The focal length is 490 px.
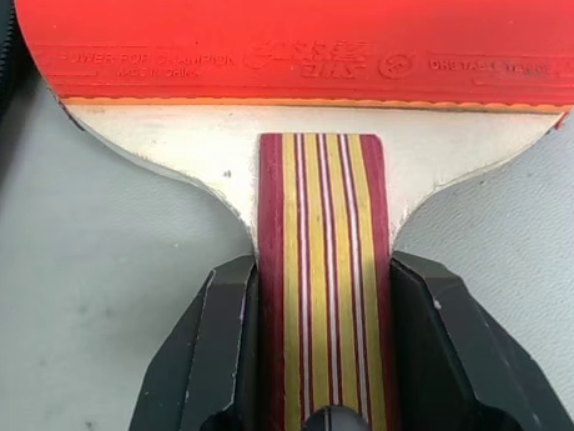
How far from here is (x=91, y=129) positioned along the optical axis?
105 millimetres

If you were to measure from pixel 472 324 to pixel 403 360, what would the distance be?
0.053ft

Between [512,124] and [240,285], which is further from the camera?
[512,124]

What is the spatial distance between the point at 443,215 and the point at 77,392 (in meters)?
0.092

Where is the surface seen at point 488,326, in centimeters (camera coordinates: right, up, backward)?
(2.8, -1.6, -7.0)

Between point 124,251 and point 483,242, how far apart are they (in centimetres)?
8.4

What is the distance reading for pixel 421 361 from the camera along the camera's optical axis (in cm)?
7.4

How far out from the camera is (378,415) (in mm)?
79

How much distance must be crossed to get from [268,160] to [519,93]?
59 mm

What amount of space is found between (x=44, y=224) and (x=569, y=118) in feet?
0.437

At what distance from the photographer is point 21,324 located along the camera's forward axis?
0.343ft

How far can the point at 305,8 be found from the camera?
11.1 centimetres

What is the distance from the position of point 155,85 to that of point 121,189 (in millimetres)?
26

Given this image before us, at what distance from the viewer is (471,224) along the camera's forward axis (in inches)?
4.72

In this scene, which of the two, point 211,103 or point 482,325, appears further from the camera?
point 211,103

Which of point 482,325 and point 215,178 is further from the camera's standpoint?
point 215,178

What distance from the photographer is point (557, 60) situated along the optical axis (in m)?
0.114

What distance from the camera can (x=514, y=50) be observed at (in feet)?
0.374

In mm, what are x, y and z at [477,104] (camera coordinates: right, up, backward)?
(42, 25, -111)

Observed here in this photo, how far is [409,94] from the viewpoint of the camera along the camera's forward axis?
0.111 m

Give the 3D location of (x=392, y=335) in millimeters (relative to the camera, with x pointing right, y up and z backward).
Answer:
(18, -20, -85)
